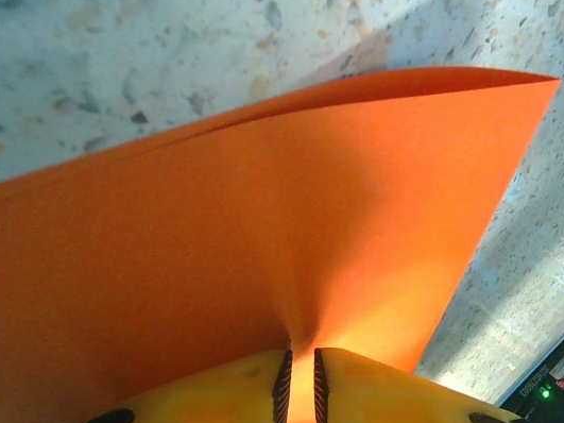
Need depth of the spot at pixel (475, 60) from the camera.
81 millimetres
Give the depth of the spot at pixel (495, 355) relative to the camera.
242 millimetres
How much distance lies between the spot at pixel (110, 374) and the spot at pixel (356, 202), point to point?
49 millimetres
